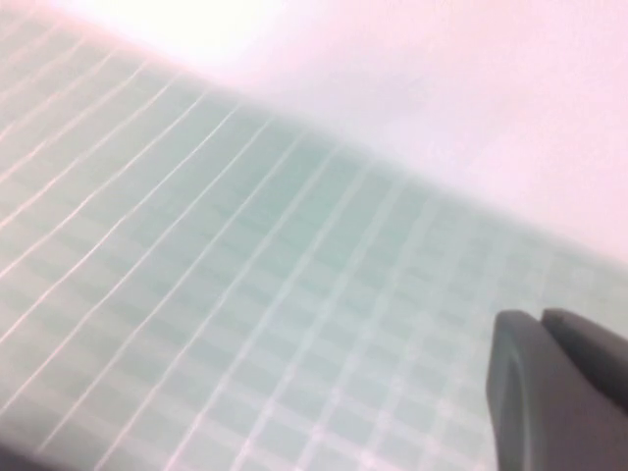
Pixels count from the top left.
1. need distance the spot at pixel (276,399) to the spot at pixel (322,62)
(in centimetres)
The vector from the spot at pixel (276,399) to the spot at pixel (322,62) has a length of 39.2 cm.
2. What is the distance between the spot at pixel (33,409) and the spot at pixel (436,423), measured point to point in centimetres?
The 3D distance between the spot at pixel (33,409) and the spot at pixel (436,423) comes to 35.9 cm.
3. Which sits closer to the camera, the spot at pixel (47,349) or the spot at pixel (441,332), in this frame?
In the depth comparison of the spot at pixel (47,349) and the spot at pixel (441,332), the closer one is the spot at pixel (47,349).
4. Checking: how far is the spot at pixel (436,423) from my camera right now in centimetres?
The spot at pixel (436,423) lies at roughly 56.4 cm from the camera.
